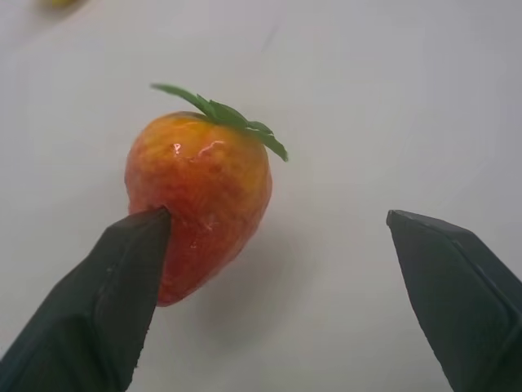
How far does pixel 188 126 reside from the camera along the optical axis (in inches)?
4.24

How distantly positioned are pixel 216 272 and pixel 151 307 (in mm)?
37

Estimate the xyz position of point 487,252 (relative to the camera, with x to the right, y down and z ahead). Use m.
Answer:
(0.049, 0.012, 0.069)

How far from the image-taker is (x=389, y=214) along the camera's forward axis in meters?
0.105

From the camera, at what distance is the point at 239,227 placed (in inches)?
4.49

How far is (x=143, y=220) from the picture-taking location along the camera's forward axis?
0.278 ft

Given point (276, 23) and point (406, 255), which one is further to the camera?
point (276, 23)

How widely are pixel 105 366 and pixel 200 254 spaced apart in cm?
5.0

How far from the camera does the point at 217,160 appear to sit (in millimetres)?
104

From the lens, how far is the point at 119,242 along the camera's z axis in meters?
0.071

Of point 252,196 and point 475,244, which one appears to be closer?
point 475,244

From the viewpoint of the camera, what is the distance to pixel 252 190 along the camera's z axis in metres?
0.114

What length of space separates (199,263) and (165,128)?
0.154 ft

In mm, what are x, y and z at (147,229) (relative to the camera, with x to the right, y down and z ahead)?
(-29, 8, 81)

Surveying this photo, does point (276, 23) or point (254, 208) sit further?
point (276, 23)

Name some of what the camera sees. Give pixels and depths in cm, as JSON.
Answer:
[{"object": "strawberry", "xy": [199, 204], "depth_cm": 10.4}]

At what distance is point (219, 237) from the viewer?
10.9cm

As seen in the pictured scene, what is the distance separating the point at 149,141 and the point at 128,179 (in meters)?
0.016
